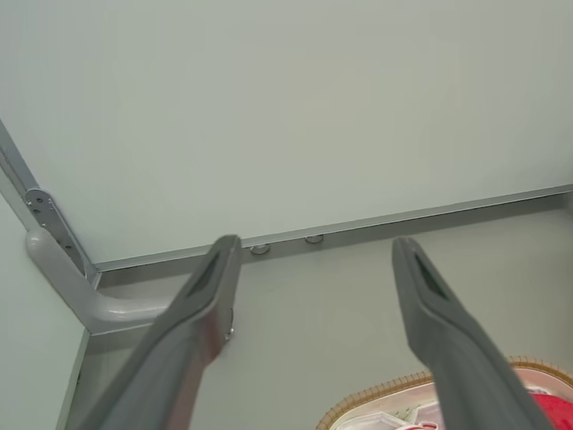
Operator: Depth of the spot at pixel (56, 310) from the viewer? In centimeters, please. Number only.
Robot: 48.1
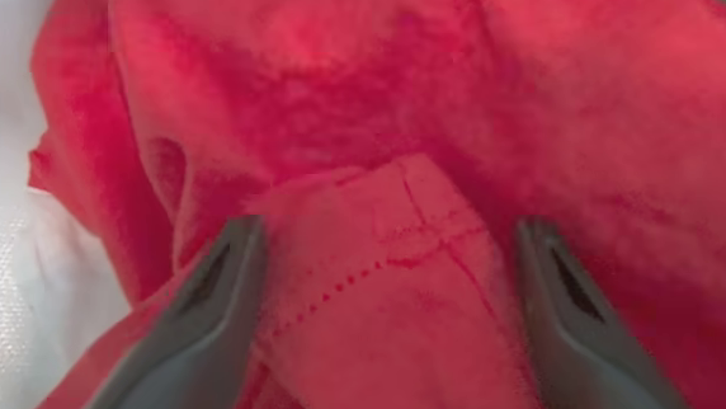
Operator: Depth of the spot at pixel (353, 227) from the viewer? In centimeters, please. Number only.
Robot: 10.0
